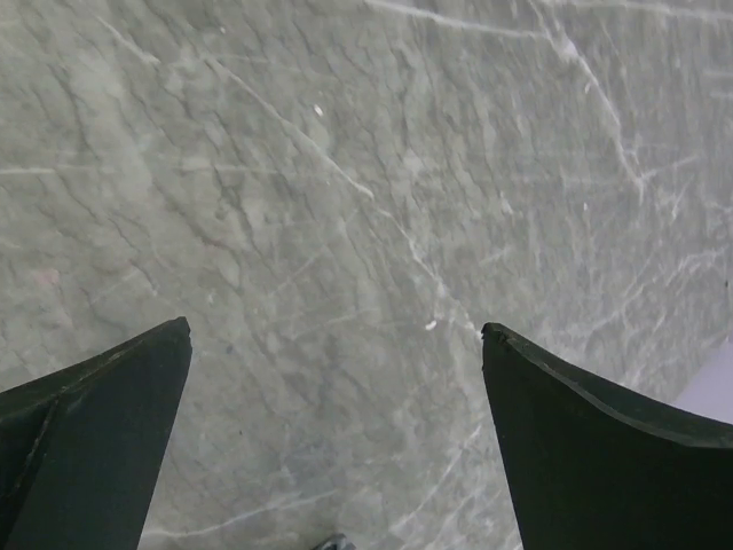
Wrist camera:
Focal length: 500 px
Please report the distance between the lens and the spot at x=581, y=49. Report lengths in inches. Around 12.1 in
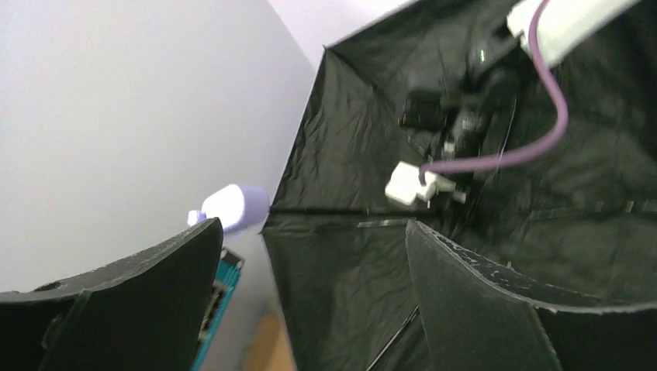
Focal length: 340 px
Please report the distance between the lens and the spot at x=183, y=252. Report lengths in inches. Around 4.2 in
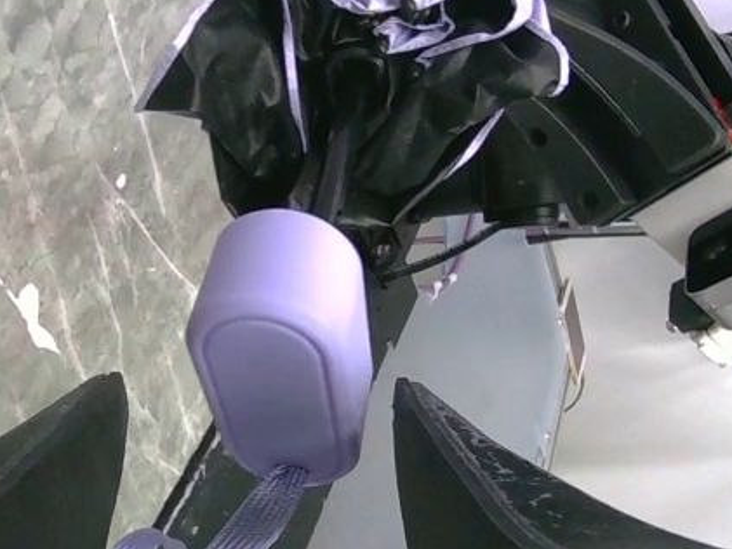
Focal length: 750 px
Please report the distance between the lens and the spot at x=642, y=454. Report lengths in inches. Around 62.9 in
